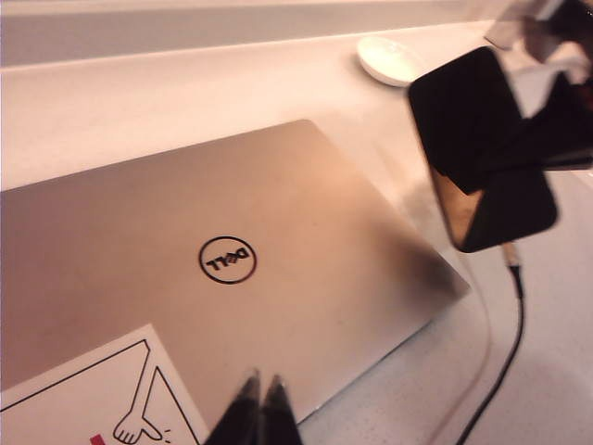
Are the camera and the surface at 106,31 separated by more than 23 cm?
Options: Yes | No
Yes
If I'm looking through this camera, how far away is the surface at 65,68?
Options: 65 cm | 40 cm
40 cm
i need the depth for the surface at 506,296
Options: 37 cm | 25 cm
37 cm
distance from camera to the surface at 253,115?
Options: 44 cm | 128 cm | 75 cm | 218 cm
44 cm
